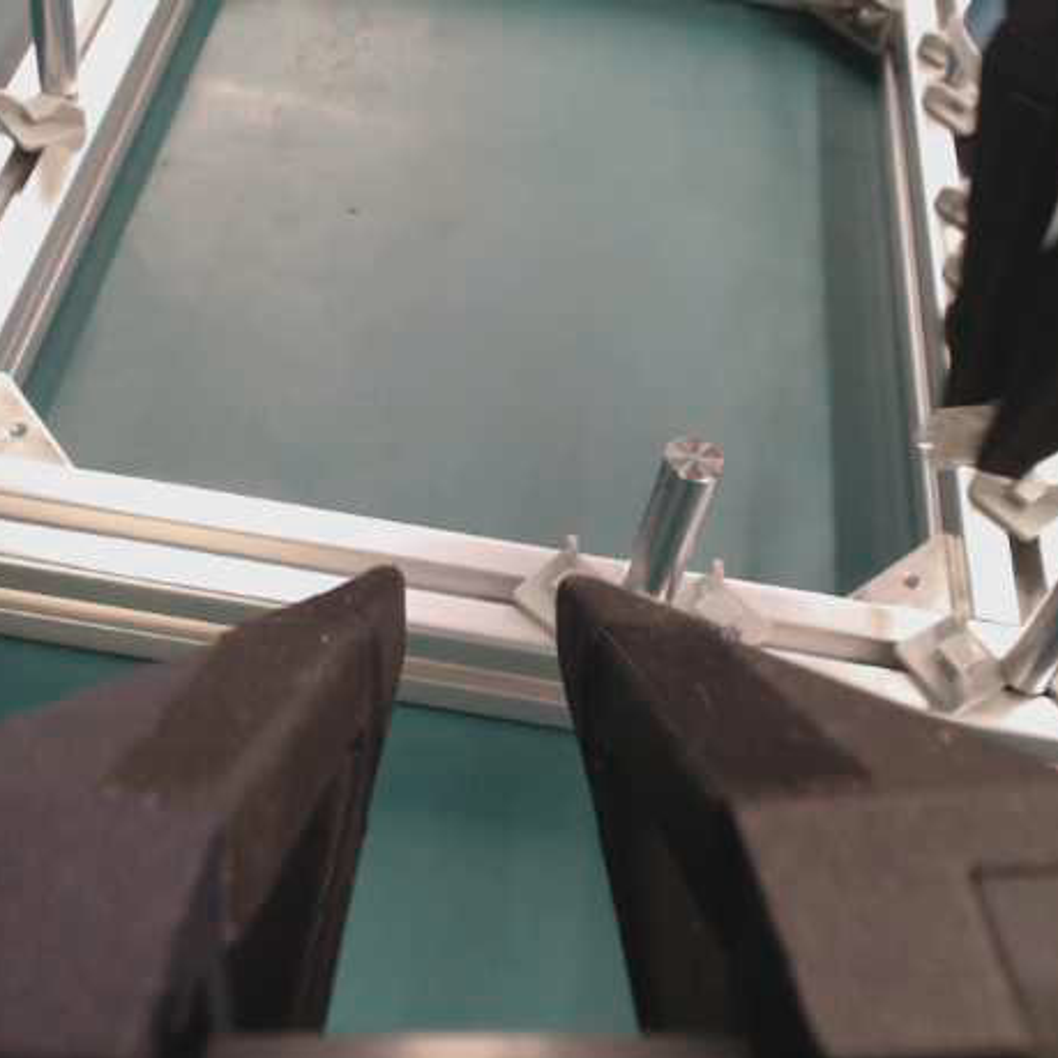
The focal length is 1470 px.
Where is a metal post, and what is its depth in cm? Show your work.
Pixel: (678, 508)
Edges: (647, 508), (701, 527)
Size in the image = sqrt((701 - 647)^2 + (527 - 508)^2) = 57 px
Physical size ≈ 1.2 cm
Depth = focal length * physical size / size in the image = 1470 * 1.2 / 57 = 30.9 cm
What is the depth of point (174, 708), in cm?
9.3
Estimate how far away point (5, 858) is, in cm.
7.1
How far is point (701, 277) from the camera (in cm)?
45.0
